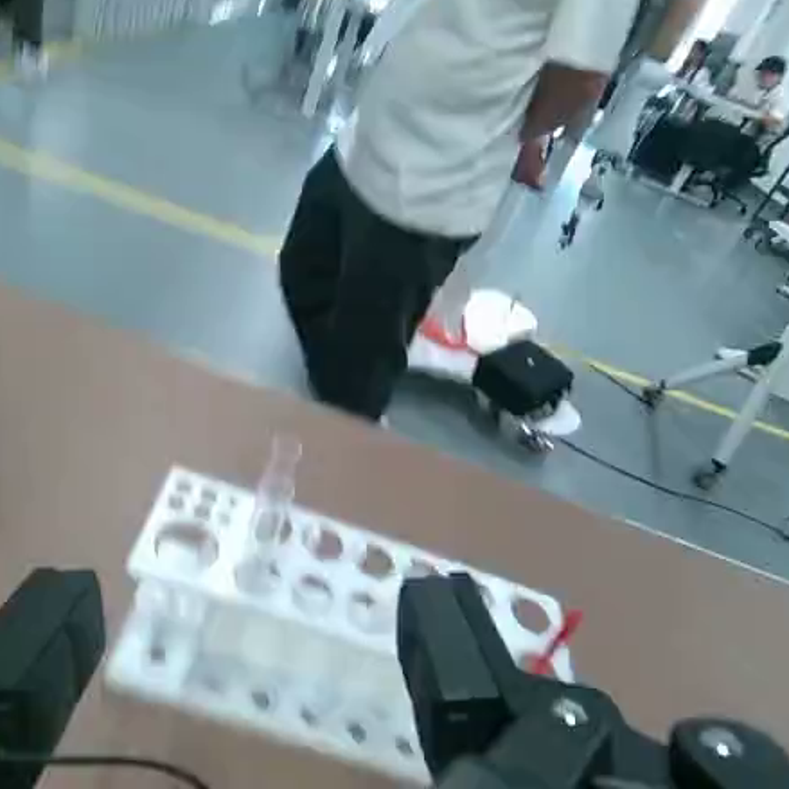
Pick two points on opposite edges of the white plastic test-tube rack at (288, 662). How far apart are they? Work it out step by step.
Real size ≈ 12.1 cm
Opposite edges: (293, 743), (366, 531)
Size in pixels = √((366 − 293)² + (743 − 531)²) = 224 px
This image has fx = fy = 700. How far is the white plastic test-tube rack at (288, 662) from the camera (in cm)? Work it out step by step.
Distance = focal length × real size ÷ size in pixels = 700 × 12.1 ÷ 224 = 37.8 cm
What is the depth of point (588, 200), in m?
1.987
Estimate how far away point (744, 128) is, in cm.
579.5
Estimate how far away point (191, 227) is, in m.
2.622
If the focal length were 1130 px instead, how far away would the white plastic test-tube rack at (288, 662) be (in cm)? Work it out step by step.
Distance = focal length × real size ÷ size in pixels = 1130 × 12.1 ÷ 224 = 61.0 cm
